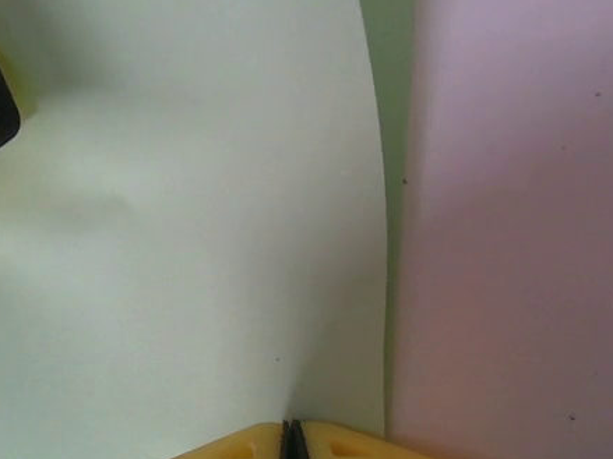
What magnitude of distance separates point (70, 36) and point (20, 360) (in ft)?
0.234

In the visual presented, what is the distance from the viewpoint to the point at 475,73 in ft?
0.236

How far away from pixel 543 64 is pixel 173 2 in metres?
0.057

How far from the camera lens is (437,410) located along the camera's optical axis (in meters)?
0.080

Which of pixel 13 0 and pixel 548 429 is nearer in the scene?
pixel 548 429

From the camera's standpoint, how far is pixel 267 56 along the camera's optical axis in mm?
84

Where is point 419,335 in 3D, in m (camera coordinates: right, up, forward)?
(0.016, -0.015, 0.080)

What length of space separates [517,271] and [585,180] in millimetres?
14

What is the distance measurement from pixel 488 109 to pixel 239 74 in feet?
0.124

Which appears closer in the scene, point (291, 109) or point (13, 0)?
point (291, 109)

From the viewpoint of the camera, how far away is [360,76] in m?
0.078

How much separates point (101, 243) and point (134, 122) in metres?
0.025

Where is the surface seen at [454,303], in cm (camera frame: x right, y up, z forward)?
(2.1, -1.0, 7.7)

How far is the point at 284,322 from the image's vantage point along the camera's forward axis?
0.294ft

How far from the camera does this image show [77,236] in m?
0.108

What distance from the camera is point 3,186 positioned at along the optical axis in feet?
0.379

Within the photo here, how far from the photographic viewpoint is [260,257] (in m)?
0.090

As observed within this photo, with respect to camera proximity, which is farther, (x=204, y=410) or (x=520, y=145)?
(x=204, y=410)

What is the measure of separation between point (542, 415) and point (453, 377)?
0.041 feet

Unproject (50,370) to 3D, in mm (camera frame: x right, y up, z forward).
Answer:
(-56, -31, 116)

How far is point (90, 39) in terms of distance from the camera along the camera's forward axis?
0.099 meters
